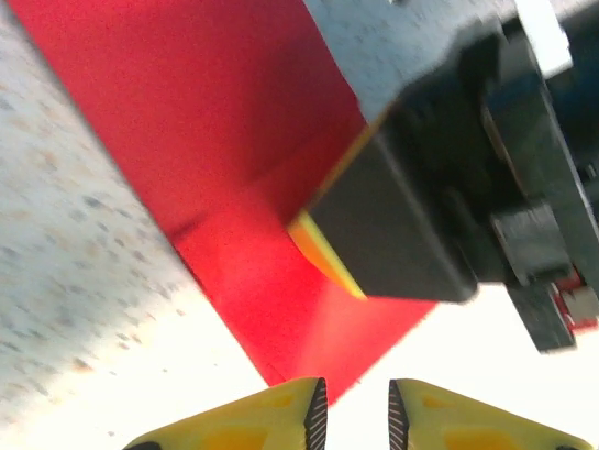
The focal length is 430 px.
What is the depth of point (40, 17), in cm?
13.0
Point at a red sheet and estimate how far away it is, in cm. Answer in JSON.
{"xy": [206, 81], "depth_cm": 15.3}
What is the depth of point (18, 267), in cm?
12.7
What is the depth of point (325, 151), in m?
0.175
